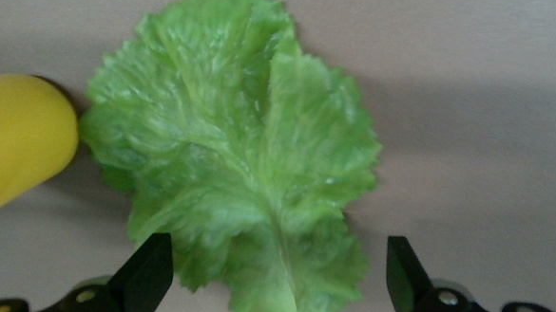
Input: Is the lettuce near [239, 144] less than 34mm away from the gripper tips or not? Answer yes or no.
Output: No.
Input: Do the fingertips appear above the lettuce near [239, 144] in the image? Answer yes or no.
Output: No.
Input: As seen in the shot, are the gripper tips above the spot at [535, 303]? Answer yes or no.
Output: Yes.
